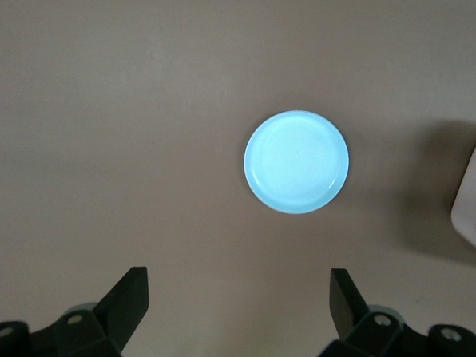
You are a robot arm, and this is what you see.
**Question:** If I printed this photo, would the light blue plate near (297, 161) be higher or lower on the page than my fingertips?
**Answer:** Higher

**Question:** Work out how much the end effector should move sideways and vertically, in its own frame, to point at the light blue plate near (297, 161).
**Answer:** 8.2 cm right, 3.9 cm up

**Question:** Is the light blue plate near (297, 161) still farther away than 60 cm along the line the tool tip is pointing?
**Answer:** Nope

